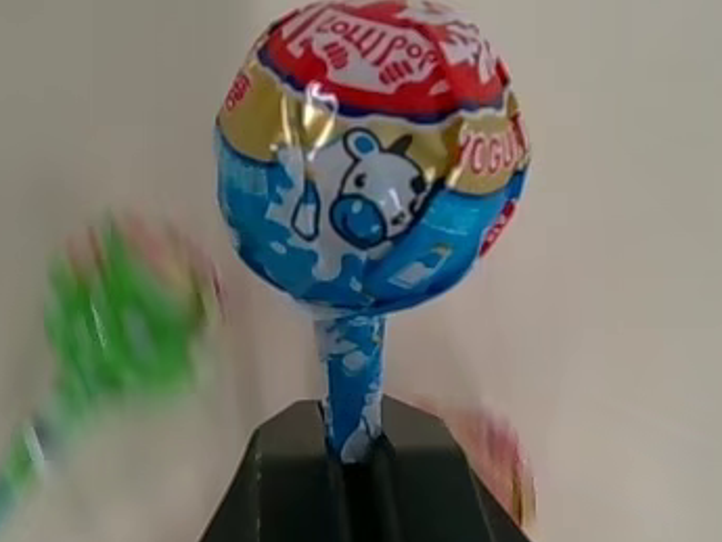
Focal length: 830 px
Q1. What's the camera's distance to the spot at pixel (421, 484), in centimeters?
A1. Depth: 7.4 centimeters.

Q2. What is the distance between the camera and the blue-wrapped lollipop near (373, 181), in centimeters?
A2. Close to 7.3 centimeters.

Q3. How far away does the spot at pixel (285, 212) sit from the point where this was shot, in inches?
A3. About 2.9 inches from the camera.

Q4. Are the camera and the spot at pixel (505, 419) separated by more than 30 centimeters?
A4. No

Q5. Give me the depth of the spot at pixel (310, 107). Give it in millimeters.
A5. Looks like 74 millimeters.

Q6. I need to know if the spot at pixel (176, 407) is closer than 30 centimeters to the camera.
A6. Yes

